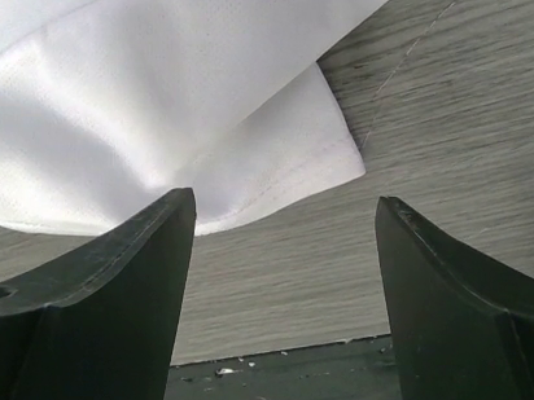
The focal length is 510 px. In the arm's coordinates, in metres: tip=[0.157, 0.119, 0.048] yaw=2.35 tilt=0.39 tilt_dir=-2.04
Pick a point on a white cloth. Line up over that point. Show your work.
White cloth: at (110, 12)
Spot straight below the gripper: (297, 148)
Offset right in the image ≈ -0.060 m
Offset up in the image ≈ 0.047 m
Image right, in the arm's axes = (cos(yaw), sin(yaw)) = (cos(2.35), sin(2.35)) = (-0.703, 0.711)
Image up, in the arm's axes = (-sin(yaw), cos(yaw)) = (-0.711, -0.703)
Move = offset right · image right + offset up · image up = -0.060 · (-0.703, 0.711) + 0.047 · (-0.711, -0.703) = (0.009, -0.076) m
Target = tip + move = (0.157, 0.119) + (0.009, -0.076) = (0.166, 0.043) m
Distance to move = √(0.009² + (-0.076)²) = 0.077 m
Lined up before the move (within 0.02 m)? 0.077 ≥ 0.02, so no
